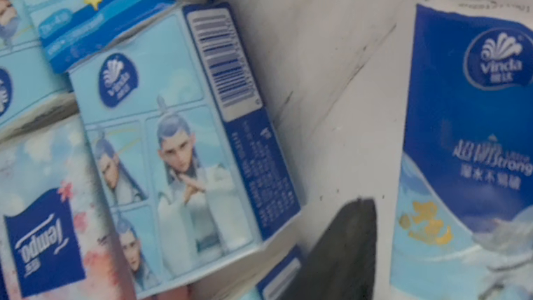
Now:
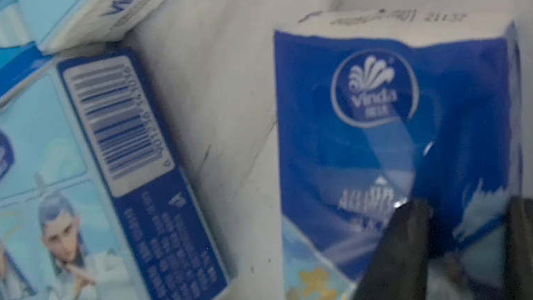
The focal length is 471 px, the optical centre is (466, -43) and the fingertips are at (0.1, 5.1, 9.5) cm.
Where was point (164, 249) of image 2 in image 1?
[259, 169]
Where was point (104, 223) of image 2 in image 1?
[216, 142]
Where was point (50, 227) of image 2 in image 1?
[168, 142]
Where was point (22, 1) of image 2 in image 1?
out of view
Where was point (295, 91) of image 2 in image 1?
[432, 54]
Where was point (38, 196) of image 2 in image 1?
[158, 116]
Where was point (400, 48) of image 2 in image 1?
[526, 30]
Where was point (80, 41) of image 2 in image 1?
out of view
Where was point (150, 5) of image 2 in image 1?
out of view
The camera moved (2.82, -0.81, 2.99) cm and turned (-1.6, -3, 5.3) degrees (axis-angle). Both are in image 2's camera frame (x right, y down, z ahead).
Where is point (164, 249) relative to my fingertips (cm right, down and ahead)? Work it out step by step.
In image 1: (259, 169)
Lens distortion: small
With the camera's turn undone = (259, 169) rotated by (1.6, 3, -5.3) degrees = (309, 166)
Disparity in x = 309 − 164 = 145 px
Pixels from centre = 309 − 466 = -157 px
Depth = (focal length × move right − pixels from centre × move ahead) / disparity = (471 × 2.82 − (-157) × 2.99) / 145 = (1328.22 − (-469.43)) / 145 = 1797.65 / 145 = 12.4 cm
Right of the camera ≈ -8.0 cm
Down from the camera ≈ 7.2 cm
Offset = (right, down, depth) − fingertips = (-8.0, 7.2, 12.4) − (0.1, 5.1, 9.5) = (-8.1, 2.1, 2.9) cm
Between the fingers? no
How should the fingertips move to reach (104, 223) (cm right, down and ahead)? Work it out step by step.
In image 1: (216, 142)
Lens distortion: small
With the camera's turn undone = (216, 142) rotated by (1.6, 3, -5.3) degrees = (266, 143)
Disparity in x = 266 − 104 = 162 px
Pixels from centre = 266 − 466 = -200 px
Depth = (focal length × move right − pixels from centre × move ahead) / disparity = (471 × 2.82 − (-200) × 2.99) / 162 = (1328.22 − (-598)) / 162 = 1926.22 / 162 = 11.9 cm
Right of the camera ≈ -9.1 cm
Down from the camera ≈ 6.3 cm
Offset = (right, down, depth) − fingertips = (-9.1, 6.3, 11.9) − (0.1, 5.1, 9.5) = (-9.2, 1.2, 2.4) cm
Between the fingers? no
